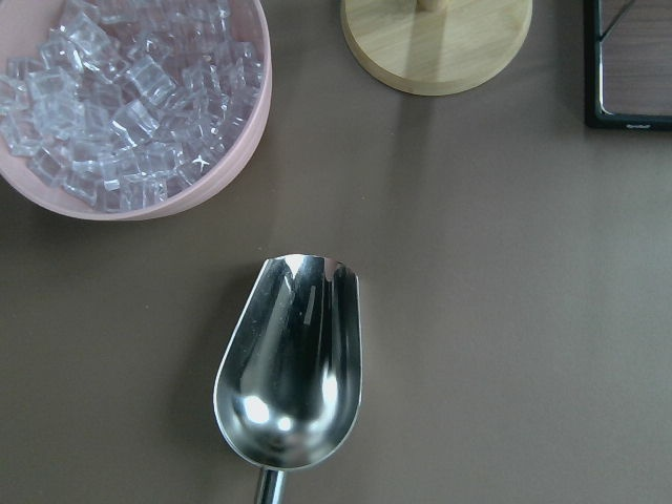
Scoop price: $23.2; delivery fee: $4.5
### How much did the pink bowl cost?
I can't tell from the photo.

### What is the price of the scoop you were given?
The scoop's price is $23.2.

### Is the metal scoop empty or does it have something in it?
The metal scoop is empty.

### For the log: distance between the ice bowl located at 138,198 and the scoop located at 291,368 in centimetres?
approx. 15.4 centimetres

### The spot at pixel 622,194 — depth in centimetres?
approx. 35.2 centimetres

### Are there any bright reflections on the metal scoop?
Yes, there are bright spots of reflected light on the scoop's shiny surface.

